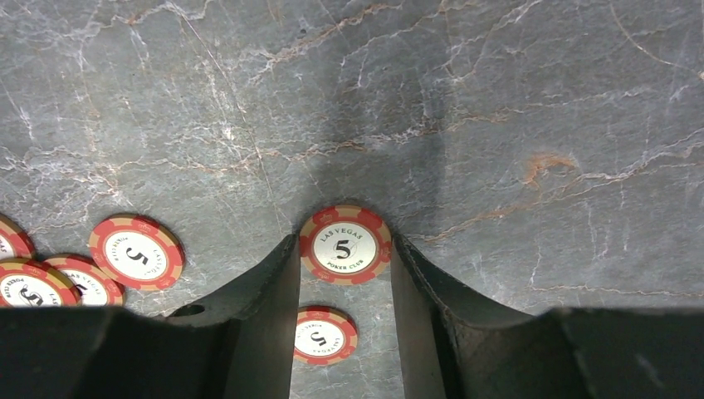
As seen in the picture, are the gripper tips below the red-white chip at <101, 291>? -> No.
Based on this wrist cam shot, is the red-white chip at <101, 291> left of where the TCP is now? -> Yes.
